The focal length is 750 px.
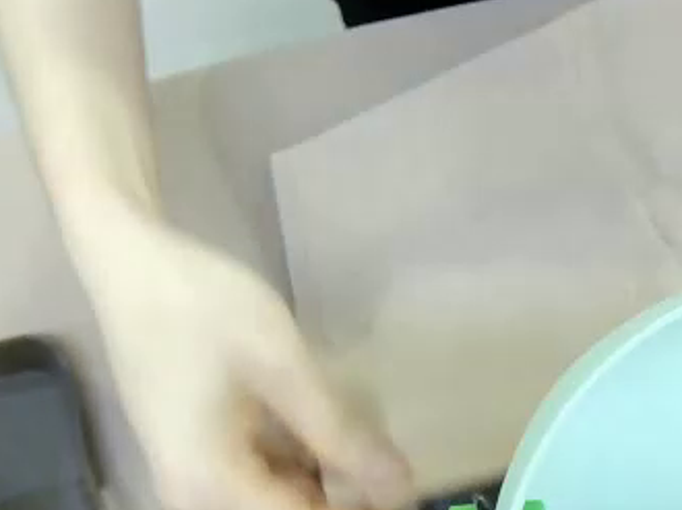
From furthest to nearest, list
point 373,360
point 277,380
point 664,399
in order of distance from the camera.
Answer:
point 373,360
point 277,380
point 664,399

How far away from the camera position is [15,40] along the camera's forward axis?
0.29 meters

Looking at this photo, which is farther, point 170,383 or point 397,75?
point 397,75

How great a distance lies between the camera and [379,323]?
431mm

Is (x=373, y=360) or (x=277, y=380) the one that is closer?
(x=277, y=380)

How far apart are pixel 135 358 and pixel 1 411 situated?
0.23 m

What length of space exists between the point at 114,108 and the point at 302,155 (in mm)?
191

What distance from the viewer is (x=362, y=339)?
429 mm

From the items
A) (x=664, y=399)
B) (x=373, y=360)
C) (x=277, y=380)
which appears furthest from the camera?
(x=373, y=360)

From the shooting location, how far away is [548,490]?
0.15 m

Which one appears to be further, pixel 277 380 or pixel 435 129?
pixel 435 129

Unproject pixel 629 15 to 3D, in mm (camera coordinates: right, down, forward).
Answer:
(196, -170, 477)

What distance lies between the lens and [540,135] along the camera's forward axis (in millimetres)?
461

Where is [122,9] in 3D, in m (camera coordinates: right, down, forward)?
(-0.095, -0.104, 0.302)

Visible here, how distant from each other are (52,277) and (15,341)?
0.05 metres

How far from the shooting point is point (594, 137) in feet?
1.51

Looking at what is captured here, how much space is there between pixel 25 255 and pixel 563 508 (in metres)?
0.40

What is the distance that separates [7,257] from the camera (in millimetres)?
454

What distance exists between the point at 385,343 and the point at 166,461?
19.5 cm

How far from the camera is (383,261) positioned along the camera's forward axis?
17.15 inches

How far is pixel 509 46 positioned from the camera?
0.47 metres

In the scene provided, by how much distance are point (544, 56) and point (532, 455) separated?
39.3cm

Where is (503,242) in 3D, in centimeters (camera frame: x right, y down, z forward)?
(9.6, -0.8, 43.6)
